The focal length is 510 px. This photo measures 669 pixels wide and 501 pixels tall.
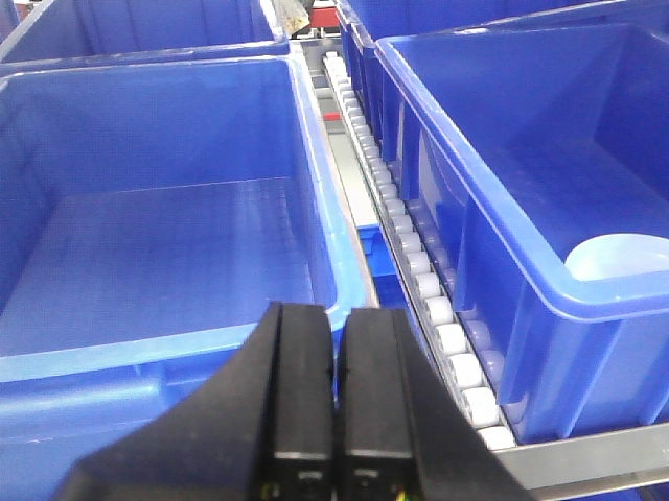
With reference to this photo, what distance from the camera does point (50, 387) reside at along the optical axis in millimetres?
250

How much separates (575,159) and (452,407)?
0.712m

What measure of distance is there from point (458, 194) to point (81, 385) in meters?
0.308

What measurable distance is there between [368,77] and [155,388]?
0.570 m

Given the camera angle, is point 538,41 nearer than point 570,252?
No

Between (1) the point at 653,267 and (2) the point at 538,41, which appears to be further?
(2) the point at 538,41

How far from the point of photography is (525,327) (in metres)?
0.341

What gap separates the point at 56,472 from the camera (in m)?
0.302

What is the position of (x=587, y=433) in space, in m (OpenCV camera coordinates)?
(0.191, 0.148, 0.374)

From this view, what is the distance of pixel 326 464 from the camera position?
7.9cm

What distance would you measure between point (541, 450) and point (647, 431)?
0.081m

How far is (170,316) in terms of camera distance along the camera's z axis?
491 mm

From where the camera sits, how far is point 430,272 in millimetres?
547

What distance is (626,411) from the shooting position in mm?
363

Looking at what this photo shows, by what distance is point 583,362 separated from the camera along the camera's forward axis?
0.320 metres

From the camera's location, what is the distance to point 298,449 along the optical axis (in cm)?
7.9

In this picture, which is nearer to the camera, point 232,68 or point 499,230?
point 499,230

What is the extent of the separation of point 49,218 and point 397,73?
1.404 feet

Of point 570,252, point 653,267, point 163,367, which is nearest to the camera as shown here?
point 163,367

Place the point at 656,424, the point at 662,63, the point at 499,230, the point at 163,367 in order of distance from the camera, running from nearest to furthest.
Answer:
the point at 163,367 → the point at 499,230 → the point at 656,424 → the point at 662,63

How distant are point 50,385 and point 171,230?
354mm

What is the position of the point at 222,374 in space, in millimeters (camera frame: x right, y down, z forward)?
(-17, 25, 90)

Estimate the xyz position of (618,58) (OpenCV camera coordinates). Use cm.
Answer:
(38.5, -22.0, 67.6)
